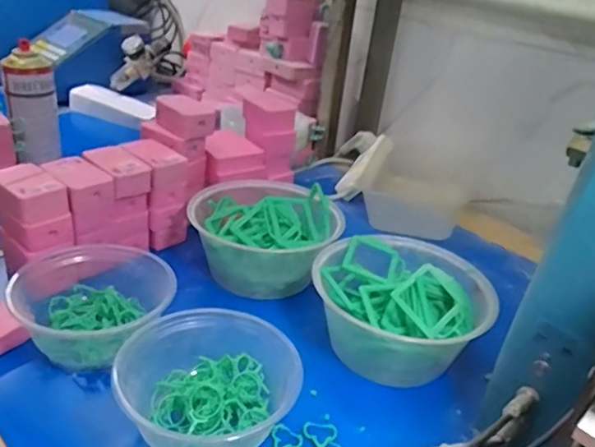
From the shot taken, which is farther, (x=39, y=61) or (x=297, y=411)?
(x=39, y=61)

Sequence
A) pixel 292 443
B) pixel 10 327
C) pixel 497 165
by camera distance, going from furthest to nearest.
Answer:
1. pixel 497 165
2. pixel 10 327
3. pixel 292 443

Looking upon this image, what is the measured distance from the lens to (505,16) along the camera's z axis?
0.747m

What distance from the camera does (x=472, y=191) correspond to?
82.1 cm

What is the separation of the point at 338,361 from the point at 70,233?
290 millimetres

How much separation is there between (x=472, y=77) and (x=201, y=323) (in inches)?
22.38

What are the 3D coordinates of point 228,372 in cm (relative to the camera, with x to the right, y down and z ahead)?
(-5.8, 12.4, 45.4)

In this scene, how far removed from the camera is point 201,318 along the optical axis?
0.460 m

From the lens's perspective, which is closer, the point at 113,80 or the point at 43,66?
the point at 43,66

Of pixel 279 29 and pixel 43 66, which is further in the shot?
pixel 279 29

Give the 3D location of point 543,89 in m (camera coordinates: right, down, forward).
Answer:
(0.335, -0.182, 0.743)

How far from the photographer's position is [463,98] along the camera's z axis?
82.0 centimetres

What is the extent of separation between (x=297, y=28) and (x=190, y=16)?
413 millimetres

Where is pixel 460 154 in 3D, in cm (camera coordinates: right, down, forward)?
(24.8, -10.5, 82.8)

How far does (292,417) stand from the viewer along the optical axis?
44.6 cm

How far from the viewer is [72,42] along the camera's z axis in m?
1.069

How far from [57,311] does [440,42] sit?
651mm

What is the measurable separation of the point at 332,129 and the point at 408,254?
0.411 m

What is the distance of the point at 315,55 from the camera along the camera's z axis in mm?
932

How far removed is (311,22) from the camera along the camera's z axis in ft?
3.085

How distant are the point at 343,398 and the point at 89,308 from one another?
247 millimetres

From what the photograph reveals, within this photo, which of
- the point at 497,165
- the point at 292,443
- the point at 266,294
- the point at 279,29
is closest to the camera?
the point at 292,443

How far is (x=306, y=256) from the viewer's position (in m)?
0.551
